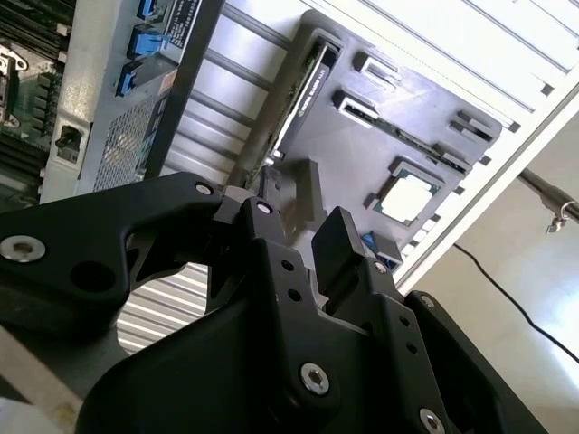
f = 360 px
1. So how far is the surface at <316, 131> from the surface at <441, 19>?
14.1 centimeters
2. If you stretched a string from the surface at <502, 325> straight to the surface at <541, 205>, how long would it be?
67.7 centimeters
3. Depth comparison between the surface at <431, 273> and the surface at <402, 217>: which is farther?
The surface at <431, 273>
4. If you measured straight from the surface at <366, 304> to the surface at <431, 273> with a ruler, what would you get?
158.4 centimeters
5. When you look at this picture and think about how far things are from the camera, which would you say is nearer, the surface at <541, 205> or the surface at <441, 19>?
The surface at <441, 19>
